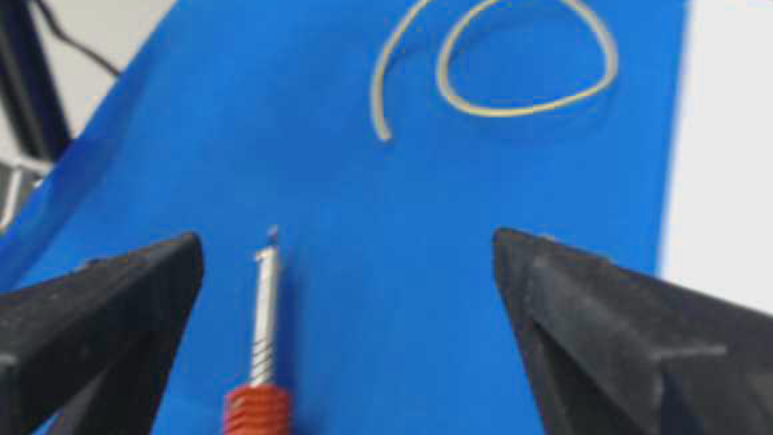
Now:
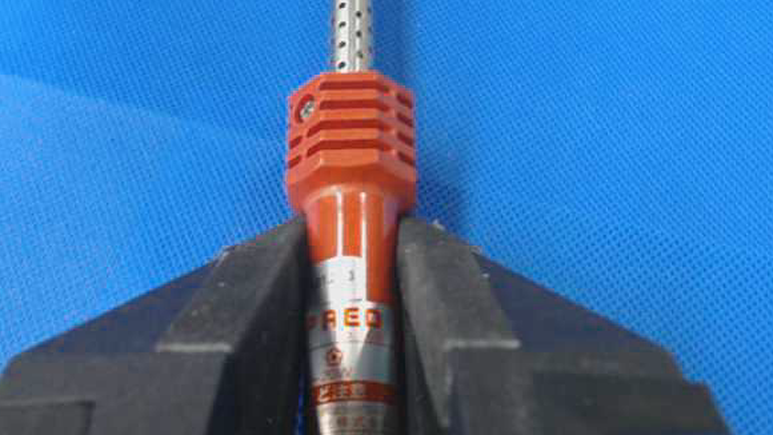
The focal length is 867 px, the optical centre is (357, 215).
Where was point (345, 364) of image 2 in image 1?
out of view
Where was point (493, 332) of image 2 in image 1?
on the gripper
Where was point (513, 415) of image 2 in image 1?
on the gripper
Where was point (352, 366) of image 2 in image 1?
out of view
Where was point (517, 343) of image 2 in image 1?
on the gripper
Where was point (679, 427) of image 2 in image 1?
on the gripper
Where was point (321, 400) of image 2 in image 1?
out of view
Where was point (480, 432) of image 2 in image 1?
on the gripper
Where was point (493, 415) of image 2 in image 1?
on the gripper
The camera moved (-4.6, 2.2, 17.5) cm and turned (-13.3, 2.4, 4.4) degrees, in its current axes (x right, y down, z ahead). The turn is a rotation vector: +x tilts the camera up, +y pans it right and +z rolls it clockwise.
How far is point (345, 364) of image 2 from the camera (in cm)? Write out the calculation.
Match in image 1: out of view, so can't triangulate
Depth by eye ≈ 13.8 cm
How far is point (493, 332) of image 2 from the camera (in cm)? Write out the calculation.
Match in image 1: it moves with the camera, so can't triangulate
Depth by eye ≈ 8.7 cm
